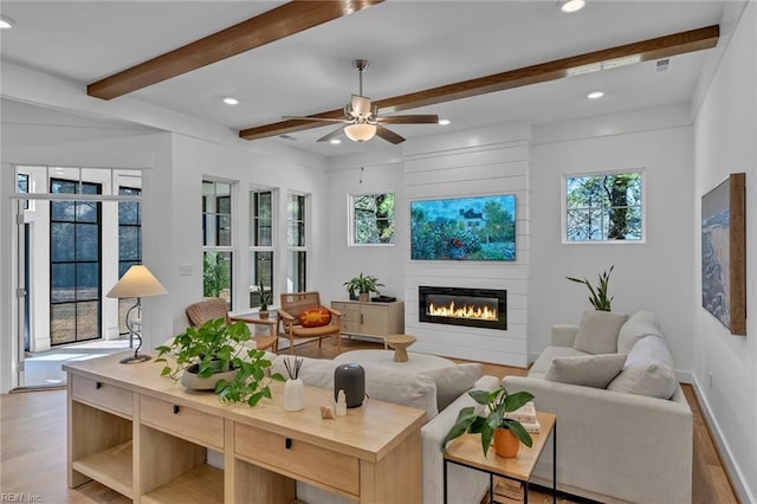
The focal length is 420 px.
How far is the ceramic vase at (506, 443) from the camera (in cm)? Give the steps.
Opposite edges: (506, 428), (506, 458)
Real span: about 12.2 cm
Span in pixels = 458 - 428 = 30 px
Depth = focal length * real span / span in pixels = 420 * 12.2 / 30 = 170.8 cm
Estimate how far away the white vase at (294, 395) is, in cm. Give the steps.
Opposite edges: (293, 379), (294, 411)
Real span: about 13.6 cm
Span in pixels = sqrt((294 - 293)^2 + (411 - 379)^2) = 32 px
Depth = focal length * real span / span in pixels = 420 * 13.6 / 32 = 178.5 cm
